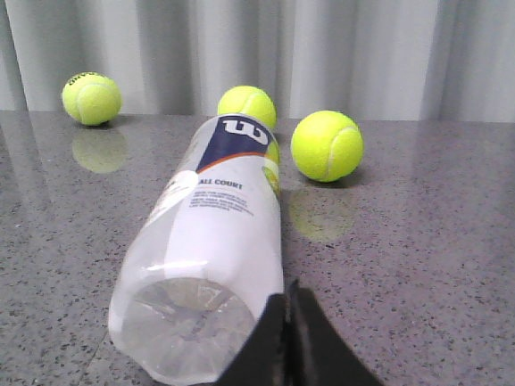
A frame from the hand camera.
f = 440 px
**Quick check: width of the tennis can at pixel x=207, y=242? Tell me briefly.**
The tennis can at pixel x=207, y=242 has a width of 74 mm.

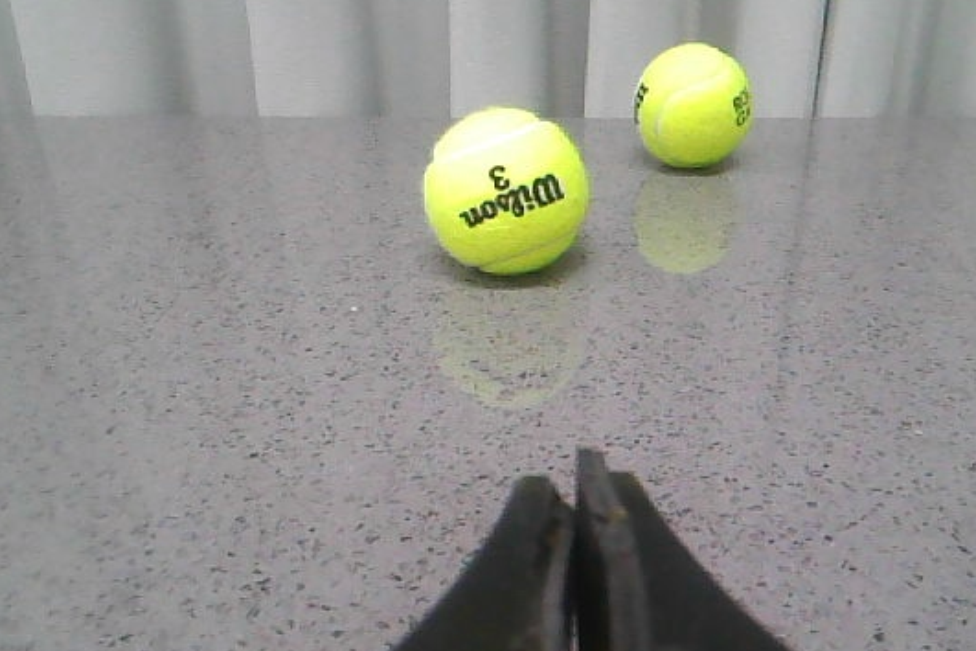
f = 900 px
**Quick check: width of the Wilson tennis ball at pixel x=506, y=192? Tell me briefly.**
The Wilson tennis ball at pixel x=506, y=192 has a width of 69 mm.

